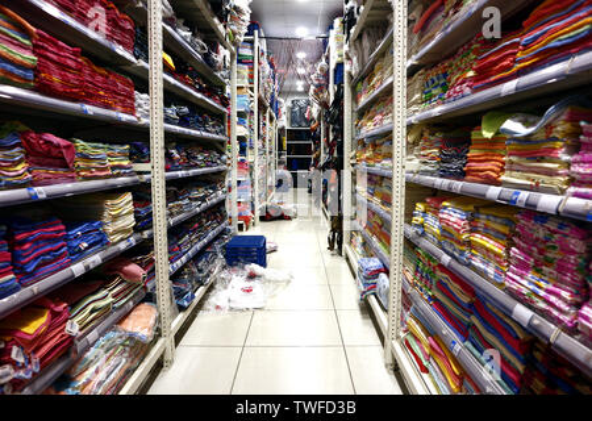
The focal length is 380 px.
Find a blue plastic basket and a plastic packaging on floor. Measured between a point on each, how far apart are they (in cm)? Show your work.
Blue plastic basket: at (246, 250), depth ≈ 354.5 cm
Plastic packaging on floor: at (246, 287), depth ≈ 318.7 cm
Difference across the image ≈ 27.8 cm
Depth difference = 354.5 - 318.7 = 35.8 cm
Total distance = √(difference across the image² + depth difference²) = √(27.8² + 35.8²) = 45.3 cm
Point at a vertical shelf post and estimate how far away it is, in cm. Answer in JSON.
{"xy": [233, 140], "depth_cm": 405.0}
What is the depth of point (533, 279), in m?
1.417
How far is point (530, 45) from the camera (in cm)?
145.5
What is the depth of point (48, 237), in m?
1.662
